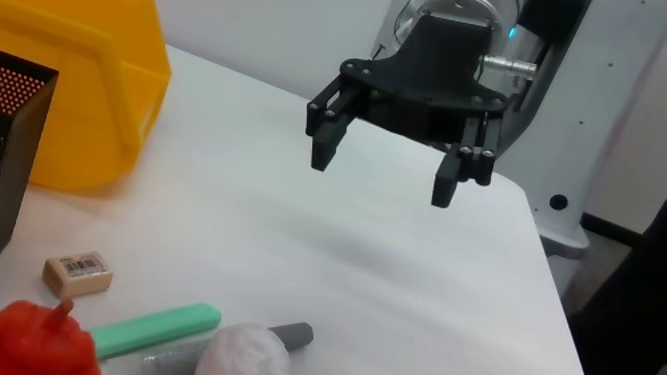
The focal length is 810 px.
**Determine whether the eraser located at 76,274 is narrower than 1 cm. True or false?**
false

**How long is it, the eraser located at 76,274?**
around 3.7 cm

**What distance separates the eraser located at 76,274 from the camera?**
around 44.1 cm

